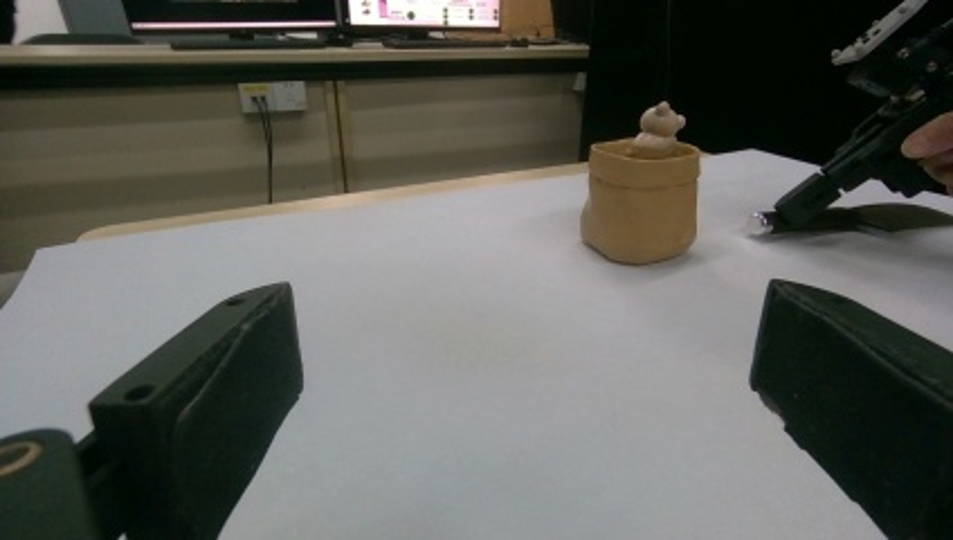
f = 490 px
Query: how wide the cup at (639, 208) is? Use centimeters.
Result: Something like 7.4 centimeters.
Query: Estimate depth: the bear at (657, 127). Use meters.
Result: That's 0.356 meters.
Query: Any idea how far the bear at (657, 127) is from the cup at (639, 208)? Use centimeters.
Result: Approximately 7.0 centimeters.
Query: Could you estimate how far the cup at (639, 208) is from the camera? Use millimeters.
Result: Maybe 332 millimeters.
